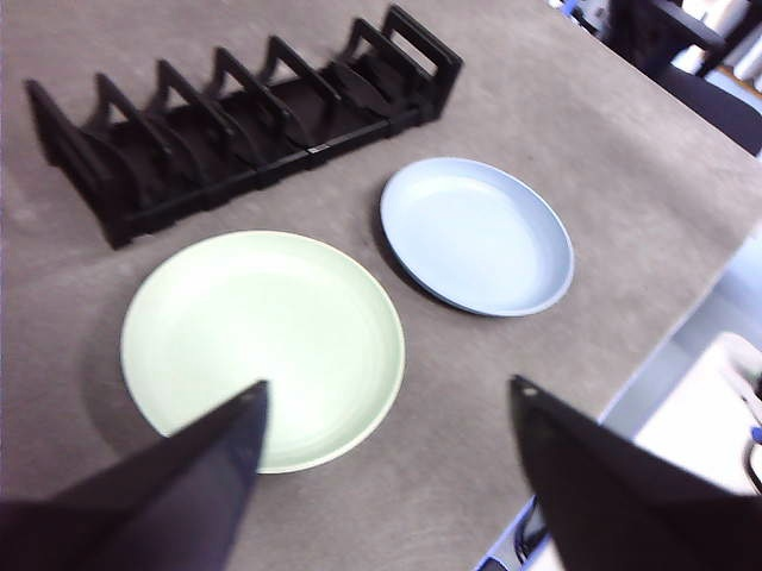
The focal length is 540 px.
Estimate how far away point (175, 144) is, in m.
0.483
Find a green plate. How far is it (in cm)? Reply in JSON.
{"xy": [262, 344], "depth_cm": 41.6}
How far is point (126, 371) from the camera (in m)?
0.355
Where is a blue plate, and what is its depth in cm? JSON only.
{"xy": [476, 234], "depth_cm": 55.1}
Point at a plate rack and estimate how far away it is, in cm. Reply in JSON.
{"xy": [244, 112], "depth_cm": 53.5}
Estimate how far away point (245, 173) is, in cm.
49.0
